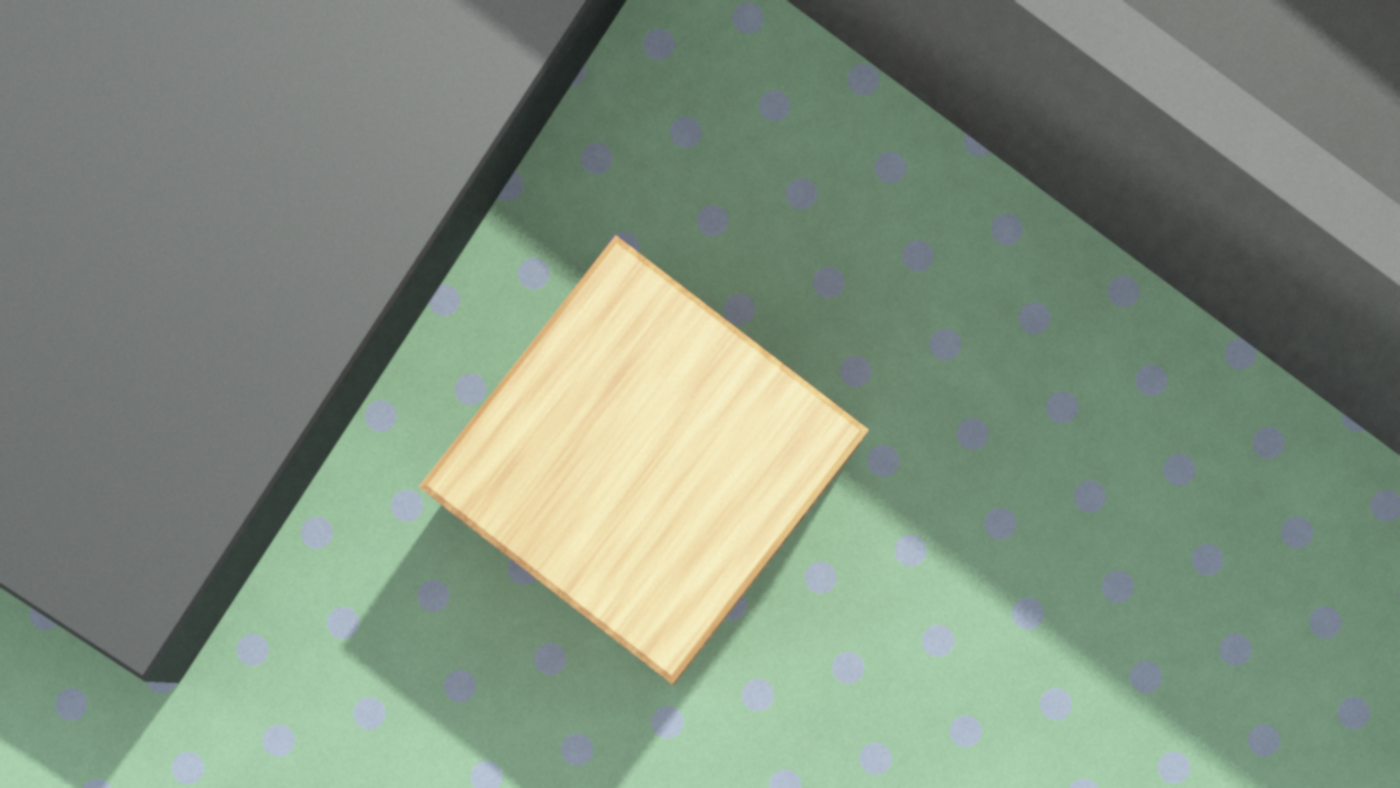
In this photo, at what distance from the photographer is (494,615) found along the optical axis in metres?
0.661

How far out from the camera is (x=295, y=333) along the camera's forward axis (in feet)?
2.039

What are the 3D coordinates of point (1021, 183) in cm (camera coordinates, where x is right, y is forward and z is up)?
(6.1, 66.8, 4.0)

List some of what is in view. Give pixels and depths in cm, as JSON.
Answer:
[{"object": "cube", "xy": [644, 460], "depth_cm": 60.8}]

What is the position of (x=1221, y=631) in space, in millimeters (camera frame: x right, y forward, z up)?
(98, 661, -45)

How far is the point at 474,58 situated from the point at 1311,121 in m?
0.161

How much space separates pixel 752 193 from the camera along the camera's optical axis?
0.668 meters

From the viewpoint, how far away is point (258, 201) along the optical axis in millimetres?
624

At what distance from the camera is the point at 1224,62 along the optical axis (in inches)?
26.27

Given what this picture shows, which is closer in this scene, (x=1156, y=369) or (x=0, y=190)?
(x=0, y=190)

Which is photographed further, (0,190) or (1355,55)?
(1355,55)

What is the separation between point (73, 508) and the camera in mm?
619

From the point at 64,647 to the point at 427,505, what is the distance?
0.239 ft

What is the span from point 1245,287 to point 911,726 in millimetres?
105

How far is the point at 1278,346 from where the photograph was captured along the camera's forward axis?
2.130ft

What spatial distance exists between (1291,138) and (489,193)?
0.552 ft

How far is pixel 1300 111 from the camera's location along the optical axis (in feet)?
2.187
